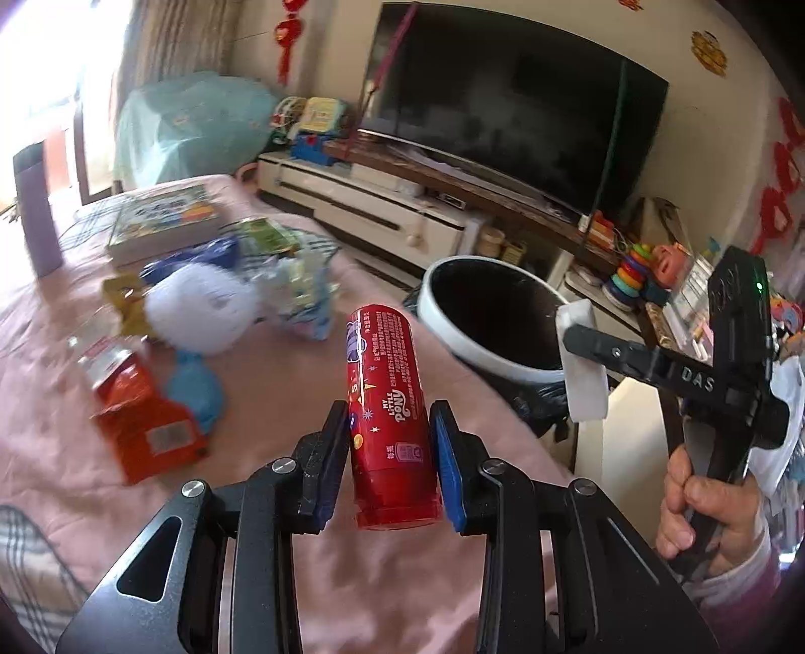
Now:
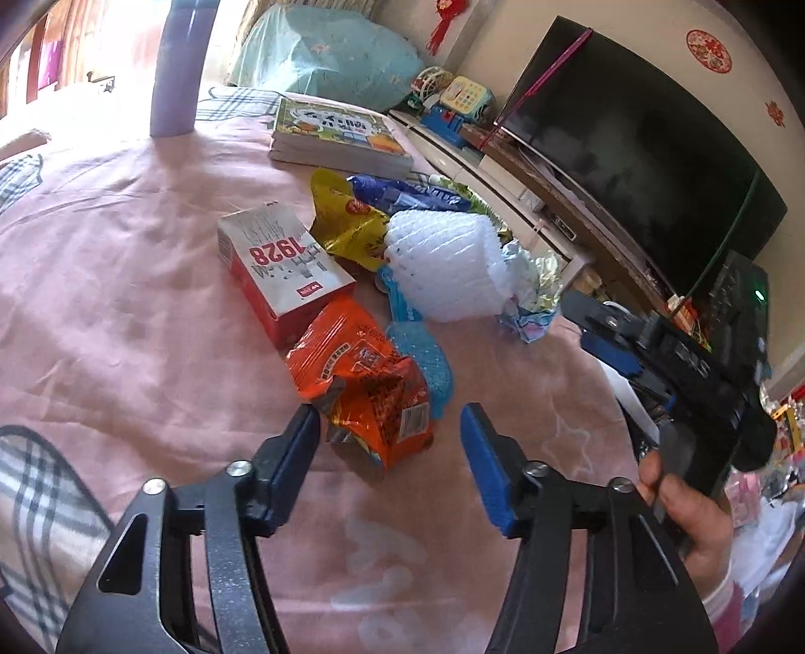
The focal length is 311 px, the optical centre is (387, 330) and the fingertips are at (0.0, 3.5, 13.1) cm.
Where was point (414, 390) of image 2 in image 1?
[158, 416]
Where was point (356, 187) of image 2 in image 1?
[145, 275]
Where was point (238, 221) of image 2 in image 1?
[79, 334]
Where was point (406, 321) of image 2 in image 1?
[186, 363]
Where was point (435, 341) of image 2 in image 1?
[208, 370]
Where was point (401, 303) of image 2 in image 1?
[181, 351]
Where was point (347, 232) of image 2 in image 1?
[130, 317]
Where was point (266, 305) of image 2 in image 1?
[90, 387]
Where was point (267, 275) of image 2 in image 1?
[91, 367]
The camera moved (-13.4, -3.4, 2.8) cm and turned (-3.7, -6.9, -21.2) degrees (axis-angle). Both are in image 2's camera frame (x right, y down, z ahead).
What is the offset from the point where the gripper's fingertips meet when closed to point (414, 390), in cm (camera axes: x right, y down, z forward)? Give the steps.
Same point in image 1: (158, 416)
Lens distortion: too large to triangulate
Estimated depth ≈ 12.0 cm
Right of the camera = (x − centre x) × depth ÷ focal length = (414 − 387) × 12.0 ÷ 311 = 1.0 cm
Down from the camera = (y − centre y) × depth ÷ focal length = (390 − 330) × 12.0 ÷ 311 = 2.3 cm
From the fingertips = (right, down, depth) − fingertips = (1.0, 2.3, 12.0) − (0.0, 3.5, 13.1) = (1.0, -1.2, -1.1) cm
Would closing now pinch that exact spot? maybe
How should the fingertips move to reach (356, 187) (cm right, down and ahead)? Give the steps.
Same point in image 1: (145, 275)
Lens distortion: too large to triangulate
Estimated depth ≈ 20.5 cm
Right of the camera ≈ -2.2 cm
Down from the camera ≈ -10.3 cm
From the fingertips = (right, down, depth) − fingertips = (-2.2, -10.3, 20.5) − (0.0, 3.5, 13.1) = (-2.2, -13.8, 7.4) cm
Would closing now pinch that exact spot? no
